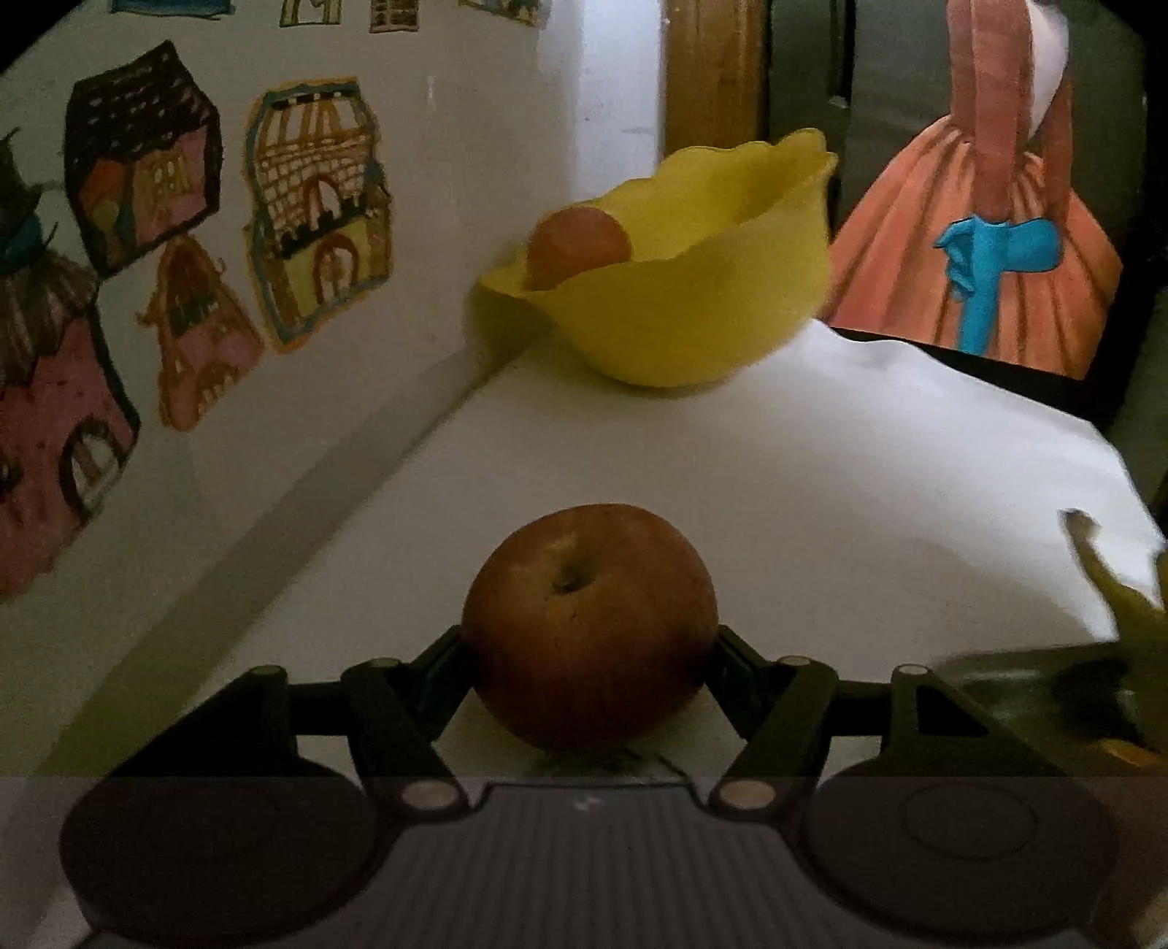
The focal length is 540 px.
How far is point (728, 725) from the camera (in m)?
0.154
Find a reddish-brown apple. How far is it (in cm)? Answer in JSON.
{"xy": [590, 625], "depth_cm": 11.6}
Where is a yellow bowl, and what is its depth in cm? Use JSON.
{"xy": [694, 293], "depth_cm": 22.8}
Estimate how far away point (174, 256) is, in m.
0.114
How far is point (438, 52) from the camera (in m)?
0.190
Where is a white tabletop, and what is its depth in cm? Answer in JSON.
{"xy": [840, 482], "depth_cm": 25.2}
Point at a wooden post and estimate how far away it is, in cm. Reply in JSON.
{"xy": [712, 81], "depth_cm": 33.1}
